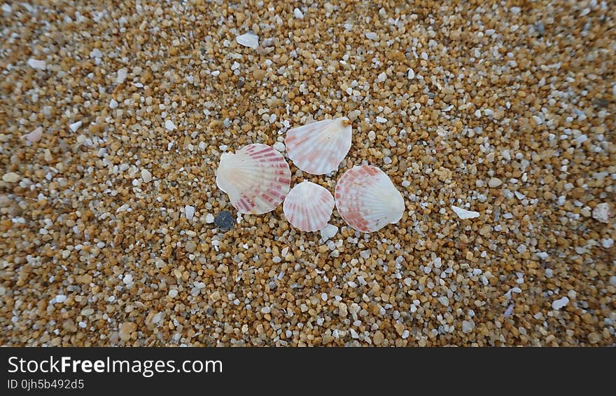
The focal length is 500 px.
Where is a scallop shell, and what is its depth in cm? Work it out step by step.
Position in the image: (254, 179)
Endpoints: (218, 169), (288, 188)
Apparent size = sqrt((288 - 218)^2 + (188 - 169)^2) = 73 px
Real size ≈ 3.0 cm
Depth = focal length * real size / apparent size = 500 * 3.0 / 73 = 20.5 cm
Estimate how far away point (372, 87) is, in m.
0.215
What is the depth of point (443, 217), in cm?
20.3
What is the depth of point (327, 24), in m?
0.221
